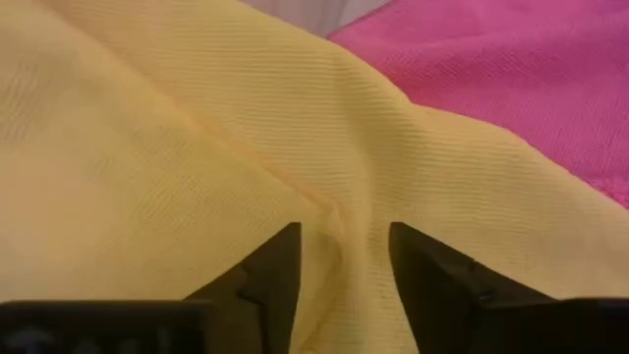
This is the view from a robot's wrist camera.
Let me know the depth of the point at (575, 107).
A: 15.6 cm B: 7.7 cm
A: 15.6 cm
which one closer to camera, the point at (245, 223) or the point at (609, 42)?
A: the point at (245, 223) B: the point at (609, 42)
A: the point at (245, 223)
Please identify which of the point at (246, 138) and the point at (547, 150) is nearest the camera.
A: the point at (246, 138) B: the point at (547, 150)
A: the point at (246, 138)
